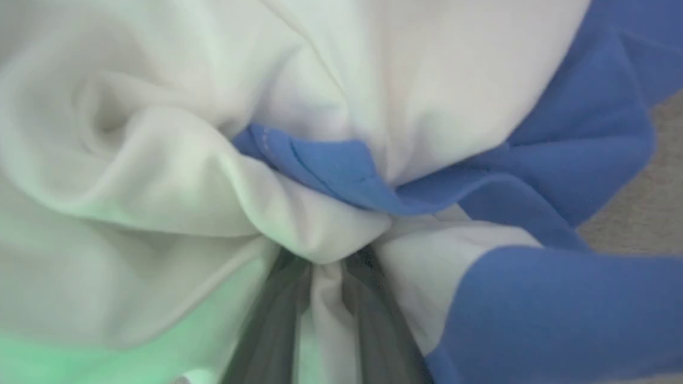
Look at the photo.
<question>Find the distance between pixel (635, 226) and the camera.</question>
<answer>10.7cm.</answer>
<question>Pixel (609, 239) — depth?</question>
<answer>10.9cm.</answer>
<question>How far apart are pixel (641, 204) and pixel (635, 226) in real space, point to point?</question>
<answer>0.9cm.</answer>
